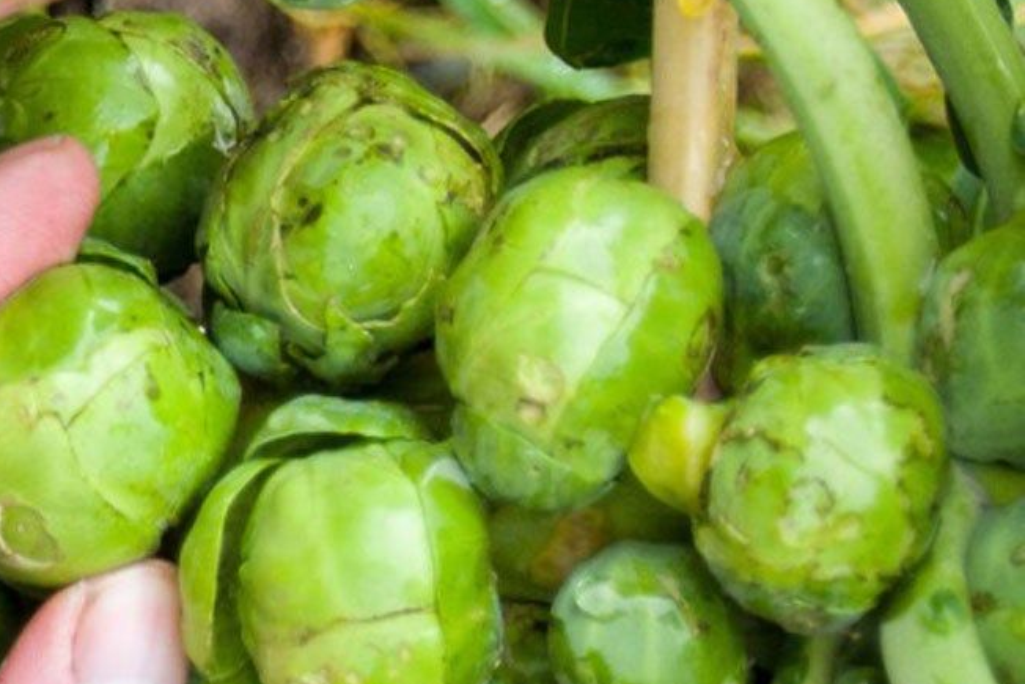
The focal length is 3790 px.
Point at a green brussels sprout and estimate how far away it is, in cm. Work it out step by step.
Location: (573, 330)
Edge pixels: (497, 500), (639, 180)
Apparent span = √((639 - 497)² + (500 - 180)²) = 350 px
Real span ≈ 4.7 cm
Depth = focal length × real span / apparent span = 3790 × 4.7 / 350 = 50.9 cm
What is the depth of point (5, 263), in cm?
54.0
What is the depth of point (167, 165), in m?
0.575
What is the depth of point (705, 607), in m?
0.519
